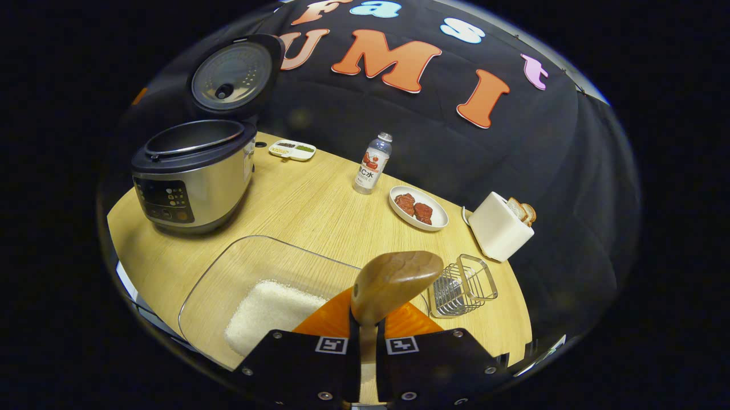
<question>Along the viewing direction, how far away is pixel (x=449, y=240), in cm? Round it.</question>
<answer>46 centimeters.</answer>
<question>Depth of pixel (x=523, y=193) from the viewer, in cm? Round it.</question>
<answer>65 centimeters.</answer>
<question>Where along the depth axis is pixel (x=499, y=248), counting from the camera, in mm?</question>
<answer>411 millimeters.</answer>
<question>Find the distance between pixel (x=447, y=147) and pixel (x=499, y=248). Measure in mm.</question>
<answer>463 millimeters.</answer>
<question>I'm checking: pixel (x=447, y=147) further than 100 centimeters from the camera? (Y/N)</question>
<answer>N.</answer>
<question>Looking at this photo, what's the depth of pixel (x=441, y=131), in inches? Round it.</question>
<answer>24 inches.</answer>
